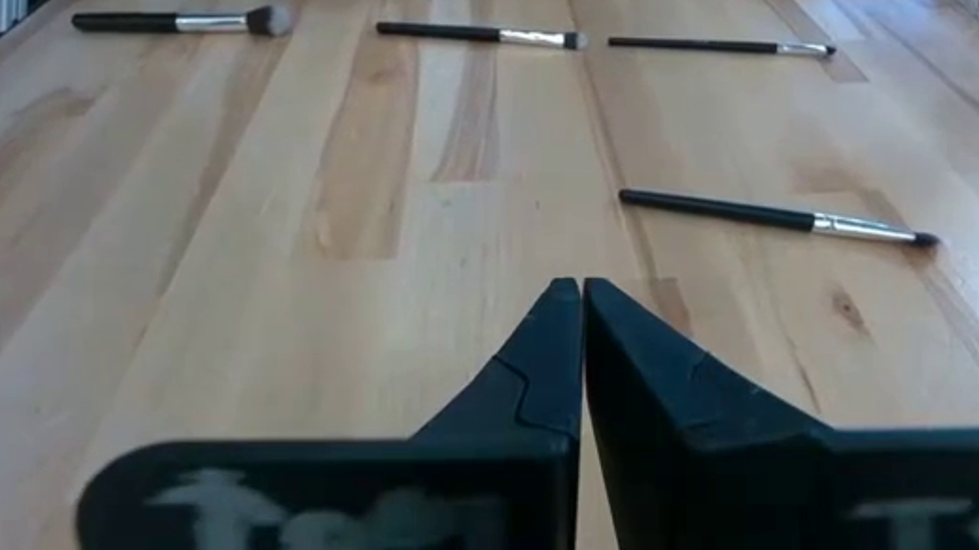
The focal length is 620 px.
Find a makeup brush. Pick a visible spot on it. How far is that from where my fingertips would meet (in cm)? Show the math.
Where the fingertips would meet: pixel (591, 309), depth ≈ 10.9 cm
Makeup brush: pixel (263, 21), depth ≈ 39.0 cm
Ahead = object depth − fingertip depth = 39.0 − 10.9 = 28.1 cm
Right of the fingertips ≈ -18.1 cm
Down from the fingertips ≈ -13.5 cm
Total distance = √(ahead² + right² + down²) = √(28.1² + (-18.1)² + (-13.5)²) = 36.0 cm
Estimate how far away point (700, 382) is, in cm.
6.8
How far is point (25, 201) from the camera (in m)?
0.271
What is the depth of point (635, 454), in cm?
7.5
